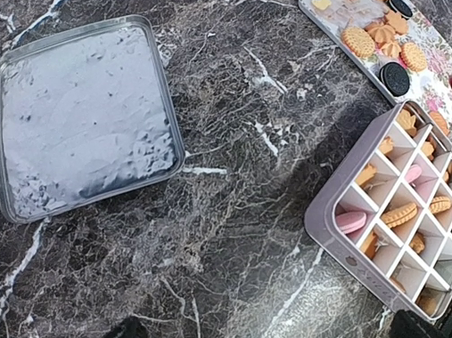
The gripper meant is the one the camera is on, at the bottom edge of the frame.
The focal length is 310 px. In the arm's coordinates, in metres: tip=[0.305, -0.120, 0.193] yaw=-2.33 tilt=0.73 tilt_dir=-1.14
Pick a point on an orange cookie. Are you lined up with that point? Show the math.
Orange cookie: pixel (356, 38)
Where the gripper would land if lowered vertically: (208, 281)
Offset right in the picture: about 0.171 m
Offset up in the picture: about 0.281 m
Picture right, in the arm's axes = (cos(yaw), sin(yaw)) = (cos(-2.33), sin(-2.33)) = (-0.688, -0.725)
Picture up, in the arm's axes = (-sin(yaw), cos(yaw)) = (0.725, -0.688)
Move = offset right * picture right + offset up * picture up = 0.171 * (-0.688, -0.725) + 0.281 * (0.725, -0.688) = (0.086, -0.317) m
New position = tip + move = (0.305, -0.120) + (0.086, -0.317) = (0.391, -0.437) m
Distance to move = sqrt(0.086^2 + (-0.317)^2) = 0.328 m
Lined up (within 0.02 m)? 0.328 >= 0.02, so no
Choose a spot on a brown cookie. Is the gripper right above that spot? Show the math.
Brown cookie: pixel (403, 213)
Where the gripper would land if lowered vertically: (208, 281)
Offset right in the picture: about 0.178 m
Offset up in the picture: about 0.057 m
Picture right, in the arm's axes = (cos(yaw), sin(yaw)) = (cos(-2.33), sin(-2.33)) = (-0.688, -0.725)
Picture up, in the arm's axes = (-sin(yaw), cos(yaw)) = (0.725, -0.688)
Move = offset right * picture right + offset up * picture up = 0.178 * (-0.688, -0.725) + 0.057 * (0.725, -0.688) = (-0.081, -0.168) m
New position = tip + move = (0.305, -0.120) + (-0.081, -0.168) = (0.224, -0.288) m
Distance to move = sqrt((-0.081)^2 + (-0.168)^2) = 0.187 m
Lined up (within 0.02 m)? 0.187 >= 0.02, so no
